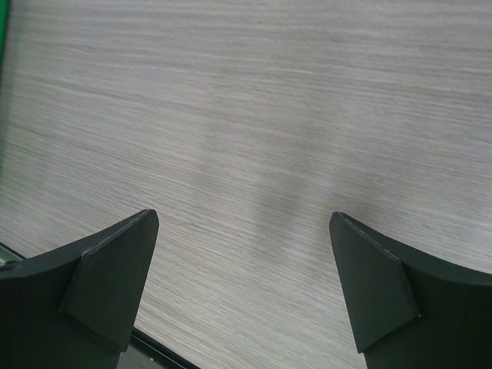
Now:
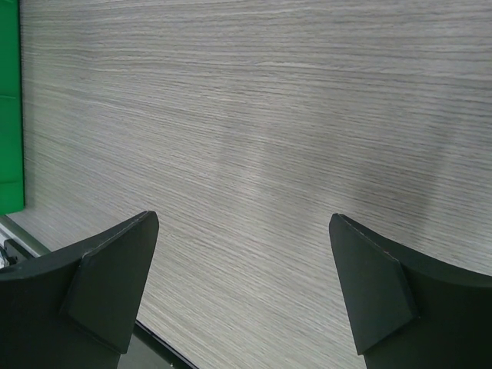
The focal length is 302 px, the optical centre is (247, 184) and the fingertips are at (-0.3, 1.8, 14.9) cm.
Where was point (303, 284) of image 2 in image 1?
[296, 260]
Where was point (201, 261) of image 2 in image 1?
[195, 247]
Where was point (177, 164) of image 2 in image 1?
[177, 154]
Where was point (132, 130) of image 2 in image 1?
[131, 122]
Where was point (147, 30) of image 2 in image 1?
[157, 31]
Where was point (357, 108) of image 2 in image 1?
[349, 108]
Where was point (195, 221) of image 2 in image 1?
[193, 207]
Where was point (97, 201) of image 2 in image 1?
[80, 192]
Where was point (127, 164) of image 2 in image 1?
[121, 154]
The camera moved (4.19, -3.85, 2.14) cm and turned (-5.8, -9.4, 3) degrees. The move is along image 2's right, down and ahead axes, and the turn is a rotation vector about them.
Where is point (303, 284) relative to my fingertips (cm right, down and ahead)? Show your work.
Same point in image 1: (296, 260)
Lens distortion: small
Corrected for the turn = (296, 260) rotated by (5.8, 9.4, -3) degrees = (350, 227)
Disparity in y = 227 − 284 = -57 px
Pixels from centre = 227 − 184 = 43 px
Depth = (focal length × move down − pixels from centre × move ahead) ÷ disparity = (302 × (-3.85) − 43 × 2.14) ÷ (-57) = (-1162.7 − 92.02) ÷ (-57) = -1254.72 ÷ (-57) = 22.0 cm
Right of the camera = (x − centre x) × depth ÷ focal length = (303 − 247) × 22.0 ÷ 302 = 4.1 cm
Down from the camera = (y − centre y) × depth ÷ focal length = (284 − 184) × 22.0 ÷ 302 = 7.3 cm
Offset = (right, down, depth) − fingertips = (4.1, 7.3, 22.0) − (-0.3, 1.8, 14.9) = (4.4, 5.5, 7.1) cm
Would the fingertips close on that exact spot? no
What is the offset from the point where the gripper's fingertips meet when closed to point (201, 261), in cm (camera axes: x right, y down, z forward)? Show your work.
Same point in image 1: (195, 247)
Lens distortion: small
Corrected for the turn = (195, 247) rotated by (5.8, 9.4, -3) degrees = (248, 216)
Disparity in x = 248 − 201 = 47 px
Pixels from centre = 248 − 247 = 1 px
Depth = (focal length × move right − pixels from centre × move ahead) ÷ disparity = (302 × 4.19 − 1 × 2.14) ÷ 47 = (1265.38 − 2.14) ÷ 47 = 1263.24 ÷ 47 = 26.9 cm
Right of the camera = (x − centre x) × depth ÷ focal length = (201 − 247) × 26.9 ÷ 302 = -4.1 cm
Down from the camera = (y − centre y) × depth ÷ focal length = (261 − 184) × 26.9 ÷ 302 = 6.9 cm
Offset = (right, down, depth) − fingertips = (-4.1, 6.9, 26.9) − (-0.3, 1.8, 14.9) = (-3.8, 5.1, 12.0) cm
Would the fingertips close on that exact spot? no
